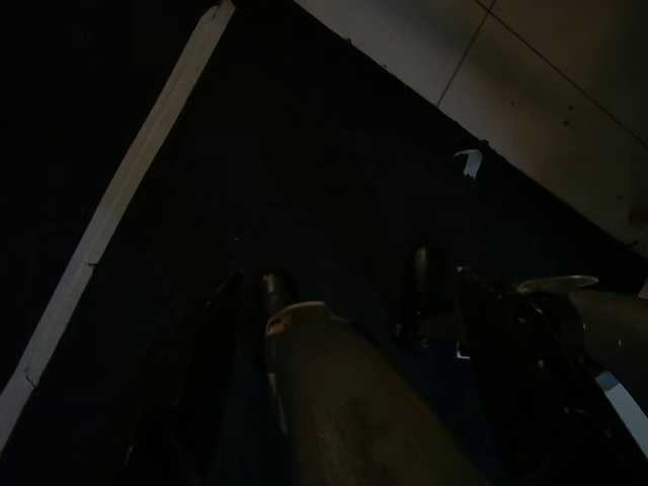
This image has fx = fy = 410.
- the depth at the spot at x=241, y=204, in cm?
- 61.3 centimetres
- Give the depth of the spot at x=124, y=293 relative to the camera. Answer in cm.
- 58.1 centimetres
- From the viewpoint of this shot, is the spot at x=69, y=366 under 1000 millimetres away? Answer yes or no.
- yes
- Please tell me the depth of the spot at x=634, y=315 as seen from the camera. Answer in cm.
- 30.0 centimetres
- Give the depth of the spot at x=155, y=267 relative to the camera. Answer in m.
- 0.590 metres
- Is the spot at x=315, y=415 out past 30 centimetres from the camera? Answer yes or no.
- no
